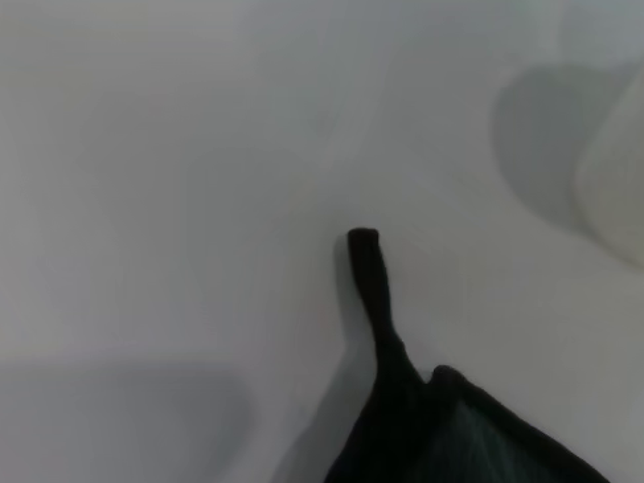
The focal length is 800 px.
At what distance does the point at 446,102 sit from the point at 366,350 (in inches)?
3.79

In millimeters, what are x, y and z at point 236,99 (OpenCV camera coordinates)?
(-28, -47, 264)

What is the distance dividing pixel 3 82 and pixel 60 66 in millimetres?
18

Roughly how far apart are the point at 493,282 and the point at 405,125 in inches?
2.41

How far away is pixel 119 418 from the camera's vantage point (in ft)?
0.707

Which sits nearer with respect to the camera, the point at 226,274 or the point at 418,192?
the point at 226,274

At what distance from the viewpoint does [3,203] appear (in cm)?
23.3

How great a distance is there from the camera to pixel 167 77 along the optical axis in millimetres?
262

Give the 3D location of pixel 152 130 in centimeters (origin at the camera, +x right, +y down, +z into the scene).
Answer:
(-5.3, -3.5, 25.3)

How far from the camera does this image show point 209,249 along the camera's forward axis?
9.47 inches

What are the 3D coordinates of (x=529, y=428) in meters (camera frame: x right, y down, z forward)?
(0.060, 0.054, 0.236)

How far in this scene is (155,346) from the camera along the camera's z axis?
0.225 metres

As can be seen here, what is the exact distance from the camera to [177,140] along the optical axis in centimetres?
25.3

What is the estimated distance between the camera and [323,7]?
0.944 feet

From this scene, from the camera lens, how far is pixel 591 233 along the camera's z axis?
27.1 centimetres

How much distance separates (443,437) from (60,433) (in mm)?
104

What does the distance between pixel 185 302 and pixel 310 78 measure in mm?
91

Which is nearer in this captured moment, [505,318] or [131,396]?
[131,396]

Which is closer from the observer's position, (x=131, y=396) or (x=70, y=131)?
(x=131, y=396)

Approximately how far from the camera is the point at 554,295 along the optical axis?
0.258 metres
